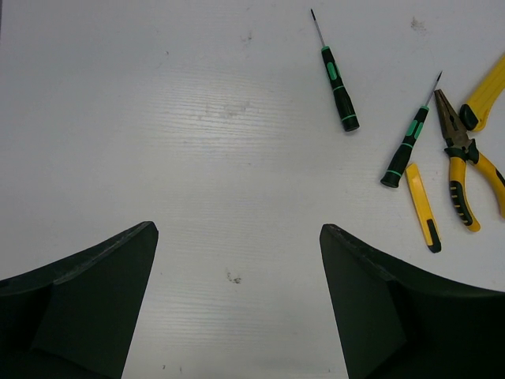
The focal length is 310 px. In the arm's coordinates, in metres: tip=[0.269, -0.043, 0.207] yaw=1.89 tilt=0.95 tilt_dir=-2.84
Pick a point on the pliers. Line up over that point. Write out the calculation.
Pliers: pixel (461, 150)
Going straight down, the gripper lands at: (240, 221)
Gap right in the image: about 0.242 m
Gap up in the image: about 0.079 m
Image right, in the arm's axes = (cos(yaw), sin(yaw)) = (cos(1.89), sin(1.89)) = (-0.314, 0.949)
Image up, in the arm's axes = (-sin(yaw), cos(yaw)) = (-0.949, -0.314)
Move = gap right * image right + gap up * image up = 0.242 * (-0.314, 0.949) + 0.079 * (-0.949, -0.314) = (-0.151, 0.205) m
New position = tip + move = (0.269, -0.043) + (-0.151, 0.205) = (0.118, 0.162) m
Distance to move = sqrt((-0.151)^2 + 0.205^2) = 0.255 m
Lined up before moving (within 0.02 m)? 0.255 >= 0.02, so no
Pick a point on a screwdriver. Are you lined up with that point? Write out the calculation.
Screwdriver: pixel (342, 100)
Going straight down, the gripper lands at: (240, 221)
Gap right in the image: about 0.111 m
Gap up in the image: about 0.132 m
Image right, in the arm's axes = (cos(yaw), sin(yaw)) = (cos(1.89), sin(1.89)) = (-0.314, 0.949)
Image up, in the arm's axes = (-sin(yaw), cos(yaw)) = (-0.949, -0.314)
Move = gap right * image right + gap up * image up = 0.111 * (-0.314, 0.949) + 0.132 * (-0.949, -0.314) = (-0.160, 0.064) m
New position = tip + move = (0.269, -0.043) + (-0.160, 0.064) = (0.109, 0.021) m
Distance to move = sqrt((-0.160)^2 + 0.064^2) = 0.172 m
Lined up (within 0.02 m)? 0.172 >= 0.02, so no
